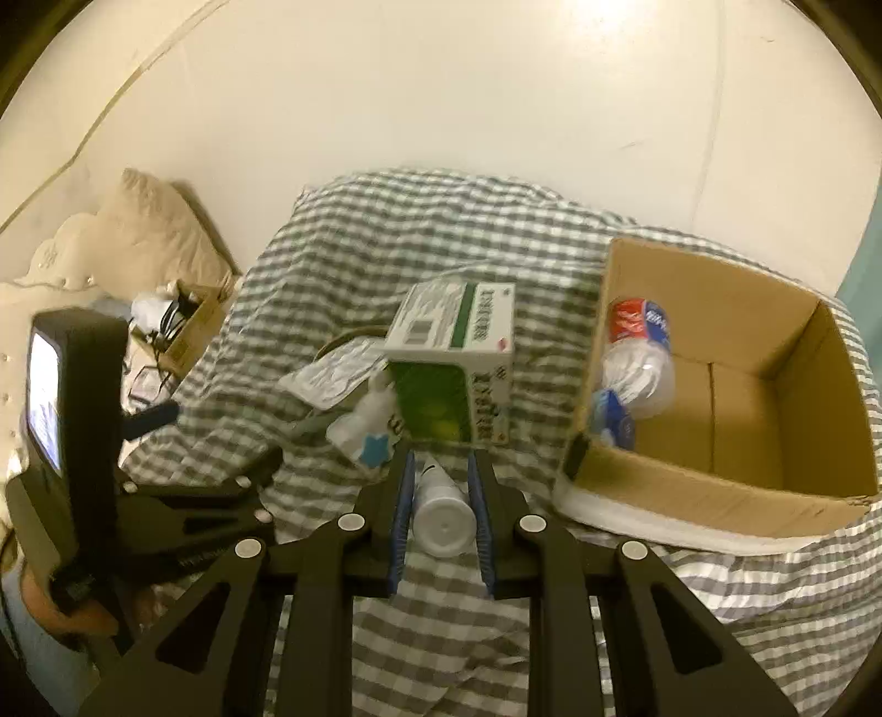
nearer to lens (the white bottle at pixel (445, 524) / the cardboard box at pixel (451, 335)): the white bottle
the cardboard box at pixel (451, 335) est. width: 7.3 centimeters
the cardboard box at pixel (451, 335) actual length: 11.5 centimeters
